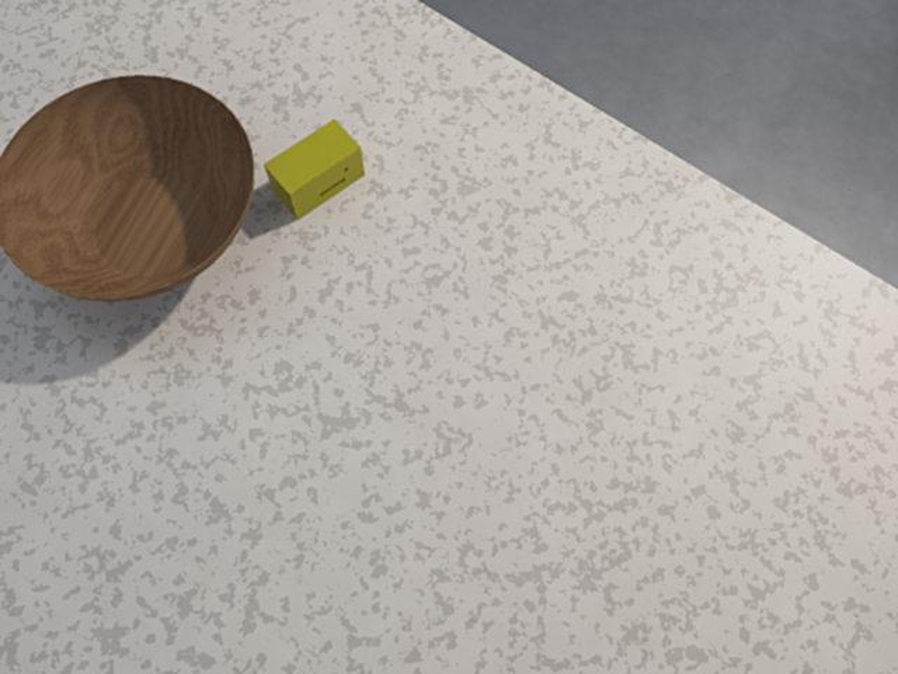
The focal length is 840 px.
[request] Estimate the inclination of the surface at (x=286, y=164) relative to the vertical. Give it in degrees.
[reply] about 90 degrees
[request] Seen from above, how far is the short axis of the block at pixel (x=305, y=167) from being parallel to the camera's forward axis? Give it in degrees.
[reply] about 39 degrees
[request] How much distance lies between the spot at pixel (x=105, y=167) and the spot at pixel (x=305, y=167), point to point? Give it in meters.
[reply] about 0.19 metres
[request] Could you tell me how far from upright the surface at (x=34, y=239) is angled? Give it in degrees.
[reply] about 37 degrees
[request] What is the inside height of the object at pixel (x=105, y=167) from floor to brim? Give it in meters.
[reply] about 0.08 metres
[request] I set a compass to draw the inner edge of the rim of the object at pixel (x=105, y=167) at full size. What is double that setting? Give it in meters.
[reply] about 0.22 metres
